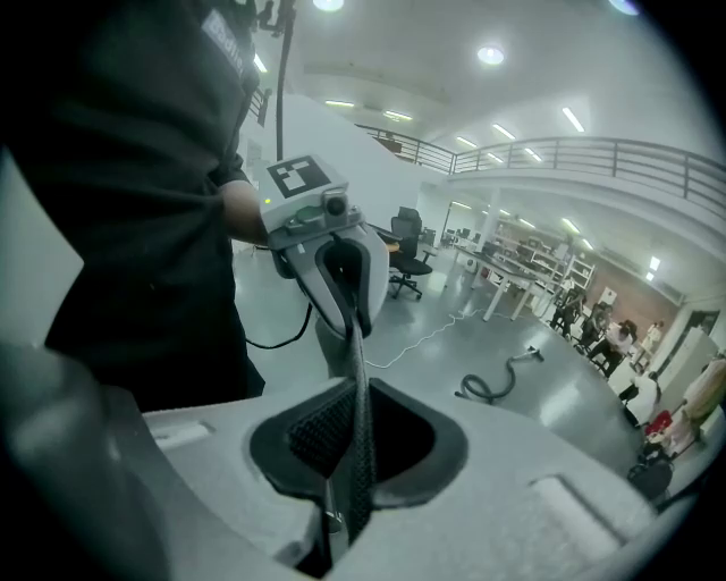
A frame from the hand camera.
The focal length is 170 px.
Give me the depth of the spot at pixel (343, 224).
Roughly 0.17 m

Work out how far the spot at pixel (239, 280) is from the spot at pixel (517, 344).
Roughly 3.85 m

Of the two, the spot at pixel (517, 344) and the spot at pixel (363, 227), which one is farther back?
The spot at pixel (517, 344)

